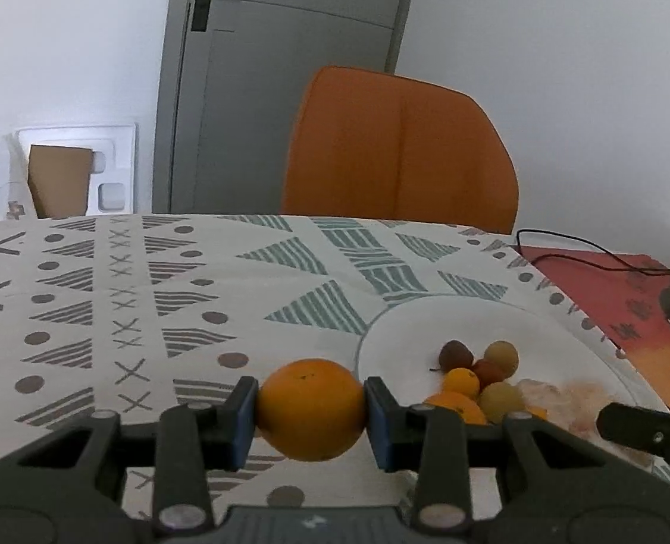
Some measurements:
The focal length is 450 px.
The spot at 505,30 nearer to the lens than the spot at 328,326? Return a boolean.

False

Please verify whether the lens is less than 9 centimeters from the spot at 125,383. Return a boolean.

False

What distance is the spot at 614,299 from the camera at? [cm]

Around 50 centimeters

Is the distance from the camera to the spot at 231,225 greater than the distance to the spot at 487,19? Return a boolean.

False

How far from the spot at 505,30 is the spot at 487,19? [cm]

Around 10 centimeters

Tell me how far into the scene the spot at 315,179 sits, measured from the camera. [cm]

Around 65 centimeters

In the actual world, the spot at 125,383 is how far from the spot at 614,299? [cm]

Around 56 centimeters

